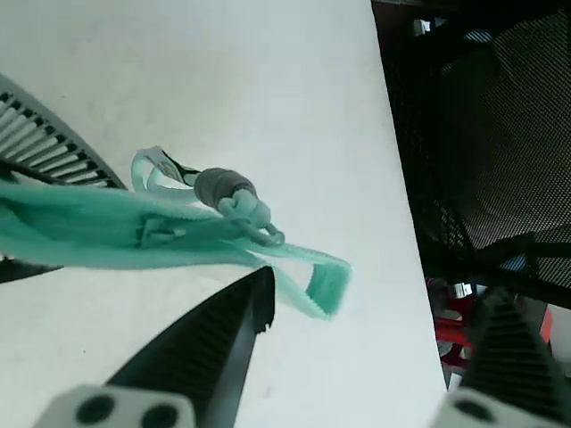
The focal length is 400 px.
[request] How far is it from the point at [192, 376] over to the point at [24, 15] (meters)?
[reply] Approximately 0.299 meters
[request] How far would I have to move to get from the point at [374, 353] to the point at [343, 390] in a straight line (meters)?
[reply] Approximately 0.058 meters
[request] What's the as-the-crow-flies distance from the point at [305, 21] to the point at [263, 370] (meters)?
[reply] Approximately 0.347 meters
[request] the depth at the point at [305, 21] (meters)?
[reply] Approximately 0.413 meters
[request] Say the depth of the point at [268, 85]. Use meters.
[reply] Approximately 0.385 meters
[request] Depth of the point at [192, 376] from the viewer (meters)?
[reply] Approximately 0.087 meters
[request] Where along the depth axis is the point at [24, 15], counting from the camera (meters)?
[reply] Approximately 0.272 meters
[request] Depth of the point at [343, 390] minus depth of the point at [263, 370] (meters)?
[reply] Approximately 0.058 meters
